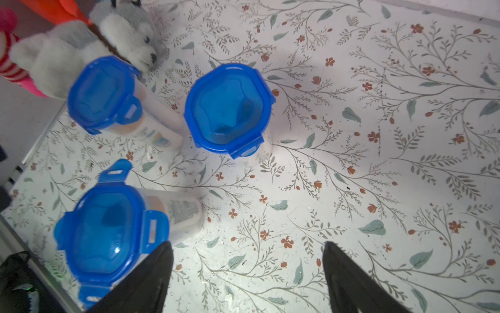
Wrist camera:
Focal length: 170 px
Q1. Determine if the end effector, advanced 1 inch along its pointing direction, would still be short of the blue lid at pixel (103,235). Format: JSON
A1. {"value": true}

